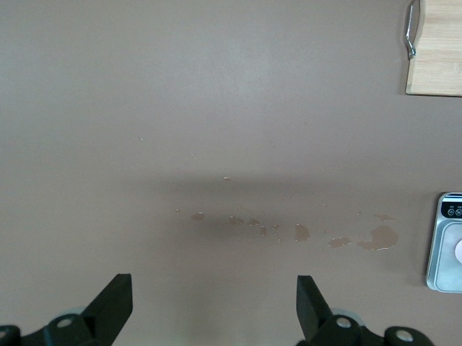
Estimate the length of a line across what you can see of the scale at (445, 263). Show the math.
Physical size: about 19.4 cm
Opposite edges: (444, 194), (444, 292)
Apparent size = 292 - 194 = 98 px
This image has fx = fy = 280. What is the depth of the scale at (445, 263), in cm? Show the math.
Depth = focal length * physical size / apparent size = 280 * 19.4 / 98 = 55.4 cm
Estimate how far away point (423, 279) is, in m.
0.58
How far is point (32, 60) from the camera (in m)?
0.51
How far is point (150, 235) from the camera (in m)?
0.57
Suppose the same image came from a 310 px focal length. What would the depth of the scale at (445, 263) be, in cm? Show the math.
Depth = focal length * physical size / apparent size = 310 * 19.4 / 98 = 61.4 cm
